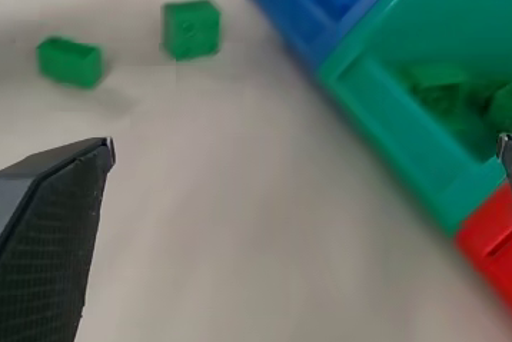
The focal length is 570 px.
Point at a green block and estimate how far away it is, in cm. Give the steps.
Position in the image: (190, 22)
Opposite edges: (163, 29), (219, 29)
Size in pixels = 219 - 163 = 56 px
Actual size ≈ 3.4 cm
Depth = focal length × actual size / size in pixels = 570 × 3.4 / 56 = 34.6 cm
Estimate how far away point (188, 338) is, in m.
0.200
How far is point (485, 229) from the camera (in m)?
0.220
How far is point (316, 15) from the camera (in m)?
0.326
